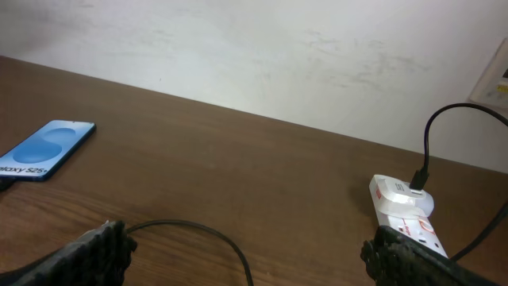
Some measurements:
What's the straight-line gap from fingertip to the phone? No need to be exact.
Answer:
40 cm
